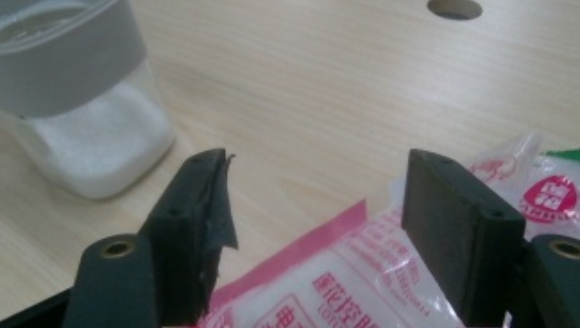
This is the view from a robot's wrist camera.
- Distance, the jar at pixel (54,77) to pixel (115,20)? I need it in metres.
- 0.037 m
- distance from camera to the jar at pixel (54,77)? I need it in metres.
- 0.160 m
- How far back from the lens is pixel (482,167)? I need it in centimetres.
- 16.5 cm
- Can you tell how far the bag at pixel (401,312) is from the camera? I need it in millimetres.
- 132 mm
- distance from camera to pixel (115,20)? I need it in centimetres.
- 17.2 cm
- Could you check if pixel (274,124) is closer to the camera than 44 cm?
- Yes
